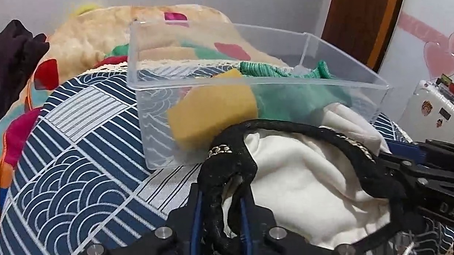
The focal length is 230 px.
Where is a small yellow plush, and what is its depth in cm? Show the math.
Position in the image: (206, 110)
Edges: (172, 134), (250, 87)
Apparent size = sqrt((250 - 172)^2 + (134 - 87)^2) = 91 px
True size: about 5.5 cm
Distance = focal length * true size / apparent size = 230 * 5.5 / 91 = 13.9 cm
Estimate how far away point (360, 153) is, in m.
0.12
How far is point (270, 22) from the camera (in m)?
1.78
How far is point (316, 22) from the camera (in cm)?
200.5
